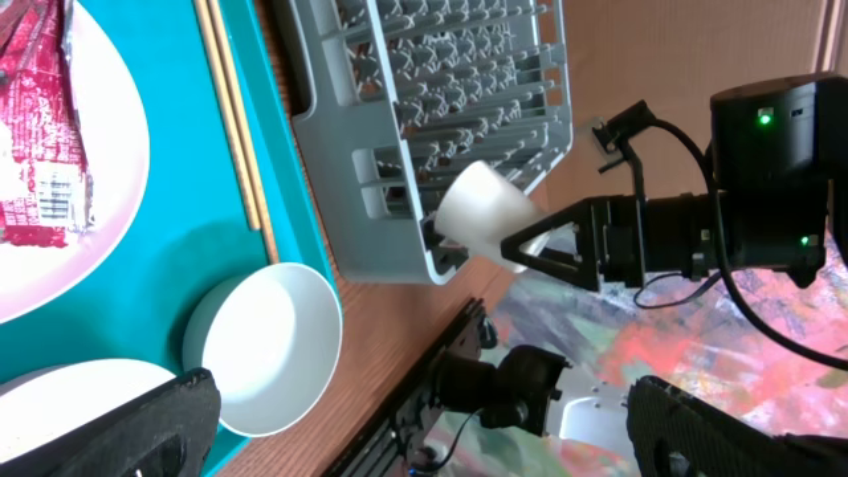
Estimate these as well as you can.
Measured against the claw, the small round pale pink plate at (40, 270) lies left.
The left-right offset of the teal plastic serving tray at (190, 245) with respect to the end effector is 16.0 centimetres left.
The axial distance from the jaws to the small round pale pink plate is 11.8 centimetres.
